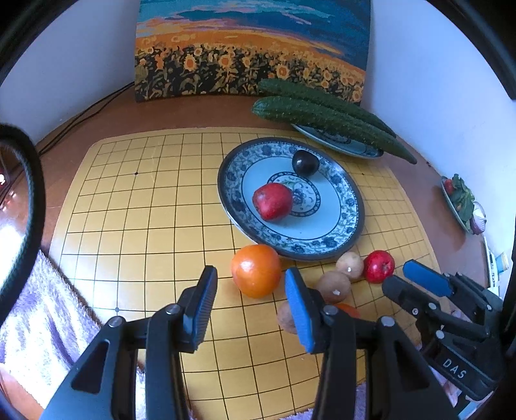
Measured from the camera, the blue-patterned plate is 6.6in away.
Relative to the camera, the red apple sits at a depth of 5.4in.
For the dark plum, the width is 1.1in.
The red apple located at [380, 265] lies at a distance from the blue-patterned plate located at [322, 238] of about 2.3in.
